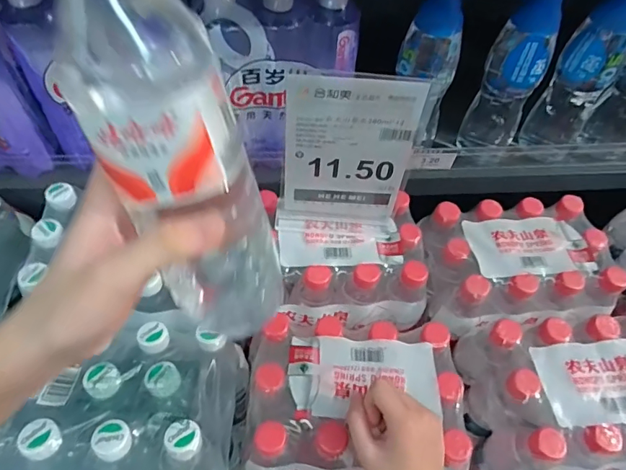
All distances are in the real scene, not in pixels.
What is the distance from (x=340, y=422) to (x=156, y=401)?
180mm

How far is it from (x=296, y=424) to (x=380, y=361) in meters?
0.112

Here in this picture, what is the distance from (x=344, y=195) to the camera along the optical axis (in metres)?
0.577

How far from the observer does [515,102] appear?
601 mm

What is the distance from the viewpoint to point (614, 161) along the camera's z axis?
701mm

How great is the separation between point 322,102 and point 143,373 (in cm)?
32.4

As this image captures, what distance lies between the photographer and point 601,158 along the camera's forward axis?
69.4 cm

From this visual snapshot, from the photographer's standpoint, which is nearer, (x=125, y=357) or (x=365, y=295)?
(x=125, y=357)

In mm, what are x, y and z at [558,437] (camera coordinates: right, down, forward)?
(243, 201, 460)

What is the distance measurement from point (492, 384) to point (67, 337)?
1.565ft

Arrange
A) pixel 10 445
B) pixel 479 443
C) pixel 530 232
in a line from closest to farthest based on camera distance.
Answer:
pixel 10 445, pixel 479 443, pixel 530 232

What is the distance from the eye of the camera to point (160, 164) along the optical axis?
8.01 inches

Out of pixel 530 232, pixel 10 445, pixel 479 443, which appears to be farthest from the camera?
pixel 530 232

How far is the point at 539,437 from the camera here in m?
0.462

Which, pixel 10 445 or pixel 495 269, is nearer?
pixel 10 445

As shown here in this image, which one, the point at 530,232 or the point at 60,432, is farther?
the point at 530,232

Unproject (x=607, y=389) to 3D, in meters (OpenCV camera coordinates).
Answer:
(0.317, 0.166, 0.501)

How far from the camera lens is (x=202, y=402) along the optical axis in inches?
17.88

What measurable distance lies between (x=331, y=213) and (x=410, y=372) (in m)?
0.220

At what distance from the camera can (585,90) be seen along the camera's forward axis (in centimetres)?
58.5

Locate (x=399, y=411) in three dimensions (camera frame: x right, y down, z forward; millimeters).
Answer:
(78, 159, 417)

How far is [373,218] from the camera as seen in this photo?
2.017ft

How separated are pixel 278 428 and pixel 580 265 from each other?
0.430 meters
